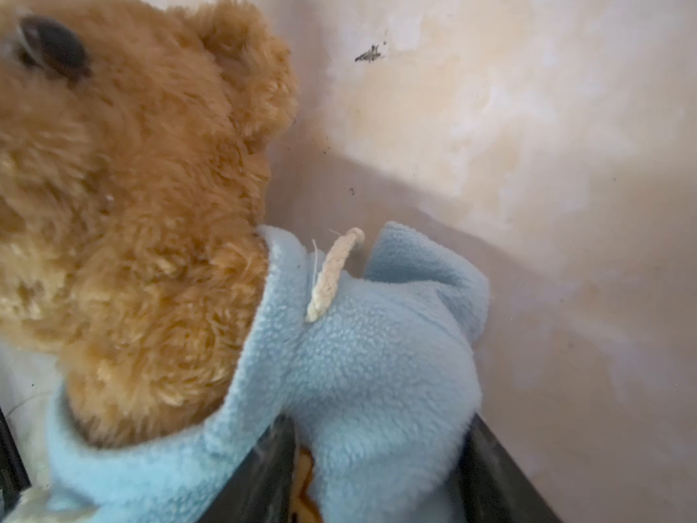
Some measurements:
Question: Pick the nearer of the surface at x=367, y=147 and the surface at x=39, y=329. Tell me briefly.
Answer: The nearer one is the surface at x=39, y=329.

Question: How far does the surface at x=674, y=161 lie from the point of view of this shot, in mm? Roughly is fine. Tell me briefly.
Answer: I'd estimate 85 mm.

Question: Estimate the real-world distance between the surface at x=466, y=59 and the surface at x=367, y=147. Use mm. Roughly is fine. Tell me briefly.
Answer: Close to 51 mm.

